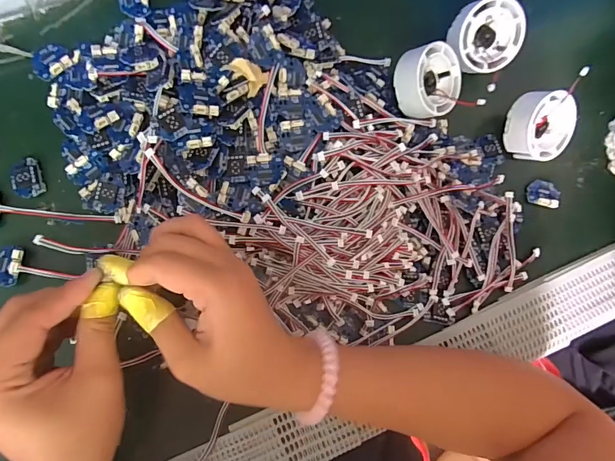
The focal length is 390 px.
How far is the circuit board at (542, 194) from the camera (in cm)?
34.1
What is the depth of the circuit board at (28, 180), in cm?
29.2
